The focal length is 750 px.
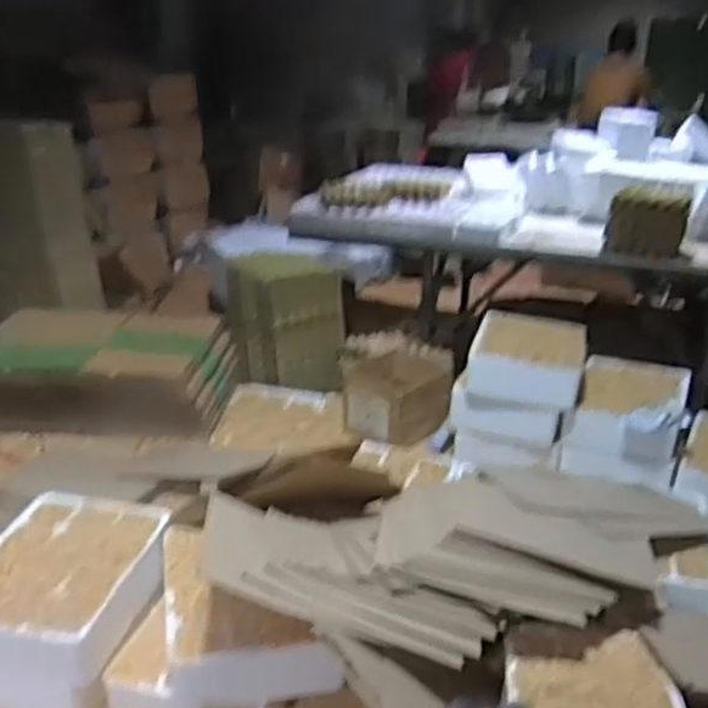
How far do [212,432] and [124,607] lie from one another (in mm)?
608

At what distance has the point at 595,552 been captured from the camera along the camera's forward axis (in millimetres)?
898

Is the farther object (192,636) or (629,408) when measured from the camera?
(629,408)

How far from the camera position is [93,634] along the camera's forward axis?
0.75 m

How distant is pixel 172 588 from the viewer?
0.80 m

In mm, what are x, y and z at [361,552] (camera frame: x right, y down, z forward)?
(9, 220, 796)

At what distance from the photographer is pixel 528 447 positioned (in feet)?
4.13

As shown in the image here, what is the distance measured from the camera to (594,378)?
1.30 meters

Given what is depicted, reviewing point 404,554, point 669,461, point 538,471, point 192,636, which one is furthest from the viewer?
point 669,461

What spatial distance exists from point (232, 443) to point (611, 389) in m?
0.69

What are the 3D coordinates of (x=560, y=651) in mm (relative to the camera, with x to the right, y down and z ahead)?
(230, 332, 787)

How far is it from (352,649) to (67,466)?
2.666 ft

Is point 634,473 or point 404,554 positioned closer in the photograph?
point 404,554

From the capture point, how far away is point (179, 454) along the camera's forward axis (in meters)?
1.36

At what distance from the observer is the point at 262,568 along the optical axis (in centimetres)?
71.9

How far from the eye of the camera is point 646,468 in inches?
46.73

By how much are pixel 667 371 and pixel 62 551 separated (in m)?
1.06

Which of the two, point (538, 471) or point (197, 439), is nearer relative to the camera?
point (538, 471)

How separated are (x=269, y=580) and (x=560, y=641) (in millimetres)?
343

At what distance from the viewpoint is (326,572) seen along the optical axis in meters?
0.75

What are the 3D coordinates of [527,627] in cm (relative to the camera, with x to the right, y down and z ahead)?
(20.0, 31.6, 81.9)

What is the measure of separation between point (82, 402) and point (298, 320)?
1163 mm

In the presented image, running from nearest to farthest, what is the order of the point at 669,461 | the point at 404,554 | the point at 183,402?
the point at 404,554 → the point at 669,461 → the point at 183,402
